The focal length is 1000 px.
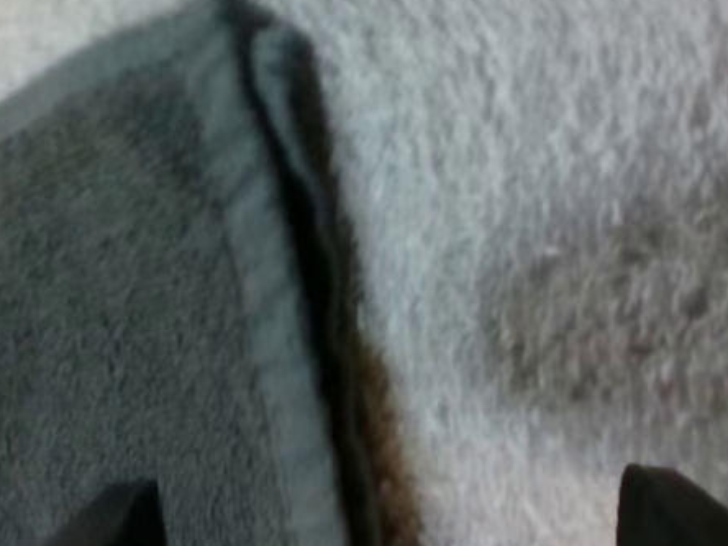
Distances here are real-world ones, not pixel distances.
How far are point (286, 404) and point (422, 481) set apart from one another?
0.098 ft

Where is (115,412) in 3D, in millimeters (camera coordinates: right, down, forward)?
(-55, 31, 218)

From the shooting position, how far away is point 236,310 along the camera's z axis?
0.607 ft

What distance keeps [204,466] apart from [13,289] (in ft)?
0.241

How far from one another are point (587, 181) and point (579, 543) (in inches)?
2.06

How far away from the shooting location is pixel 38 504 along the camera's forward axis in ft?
0.815

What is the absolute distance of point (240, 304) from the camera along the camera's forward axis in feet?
0.603

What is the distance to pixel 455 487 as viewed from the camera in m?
0.160

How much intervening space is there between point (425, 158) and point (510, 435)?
0.044 m

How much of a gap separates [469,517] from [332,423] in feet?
0.101

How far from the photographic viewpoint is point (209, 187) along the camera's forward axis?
0.184 m

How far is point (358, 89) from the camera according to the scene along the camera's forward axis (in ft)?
0.534

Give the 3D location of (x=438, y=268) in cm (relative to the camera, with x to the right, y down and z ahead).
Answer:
(1.2, -0.1, 15.6)

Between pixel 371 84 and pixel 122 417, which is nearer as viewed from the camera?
pixel 371 84

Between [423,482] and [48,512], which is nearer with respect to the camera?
[423,482]

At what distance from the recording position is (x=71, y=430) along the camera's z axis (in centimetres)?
23.3

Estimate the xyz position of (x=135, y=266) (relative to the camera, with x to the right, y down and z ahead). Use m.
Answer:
(-0.047, -0.001, 0.203)

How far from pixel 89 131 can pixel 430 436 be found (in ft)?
0.318

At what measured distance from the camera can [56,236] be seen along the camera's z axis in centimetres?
22.1

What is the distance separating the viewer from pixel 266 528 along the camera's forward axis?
0.619 feet

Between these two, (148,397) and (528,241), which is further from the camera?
(148,397)
